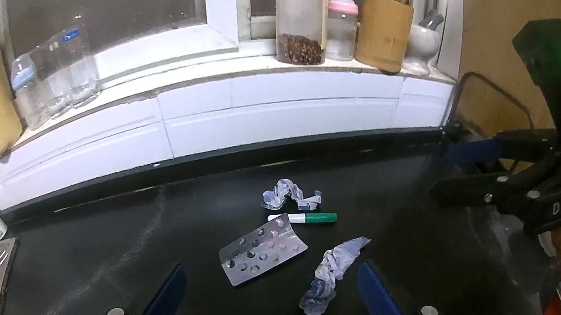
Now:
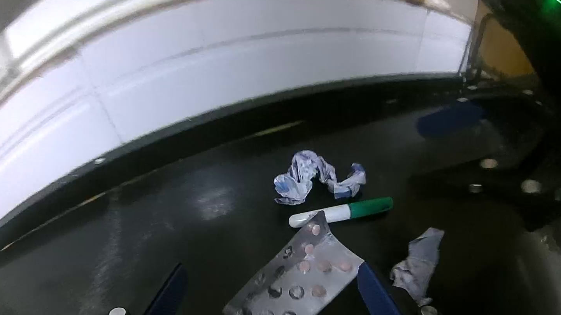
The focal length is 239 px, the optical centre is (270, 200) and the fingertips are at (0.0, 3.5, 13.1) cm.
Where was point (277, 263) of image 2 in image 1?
[254, 237]
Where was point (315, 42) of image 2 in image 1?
[306, 107]
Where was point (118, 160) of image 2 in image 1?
[168, 167]
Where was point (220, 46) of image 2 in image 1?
[243, 108]
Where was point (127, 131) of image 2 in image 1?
[178, 149]
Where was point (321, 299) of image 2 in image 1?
[275, 262]
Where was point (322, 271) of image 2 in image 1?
[280, 248]
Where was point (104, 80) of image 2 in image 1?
[170, 116]
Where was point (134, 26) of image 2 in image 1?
[194, 87]
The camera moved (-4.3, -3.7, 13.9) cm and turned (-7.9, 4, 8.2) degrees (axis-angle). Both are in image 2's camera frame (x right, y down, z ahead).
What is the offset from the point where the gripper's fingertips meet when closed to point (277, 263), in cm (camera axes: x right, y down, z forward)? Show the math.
In image 1: (254, 237)
Lens distortion: small
With the camera's turn undone = (254, 237) rotated by (7.9, -4, -8.2) degrees = (241, 207)
Disparity in y = 207 - 263 = -56 px
Pixels from centre = 207 - 200 = 7 px
Depth = (focal length × move down - pixels from centre × move ahead) / disparity = (239 × (-3.7) - 7 × 13.9) / (-56) = (-884.3 - 97.3) / (-56) = -981.6 / (-56) = 17.5 cm
Right of the camera ≈ 0.6 cm
Down from the camera ≈ 4.8 cm
From the fingertips = (right, down, depth) - fingertips = (0.6, 4.8, 17.5) - (0.0, 3.5, 13.1) = (0.6, 1.3, 4.4) cm
Is that point where the fingertips would close? no
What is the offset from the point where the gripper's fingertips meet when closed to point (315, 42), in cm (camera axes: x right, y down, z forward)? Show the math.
In image 1: (306, 107)
Lens distortion: too large to triangulate
Depth by eye ≈ 22.8 cm
Right of the camera ≈ 5.2 cm
Down from the camera ≈ -18.2 cm
From the fingertips = (right, down, depth) - fingertips = (5.2, -18.2, 22.8) - (0.0, 3.5, 13.1) = (5.2, -21.7, 9.7) cm
Is that point where the fingertips would close? no
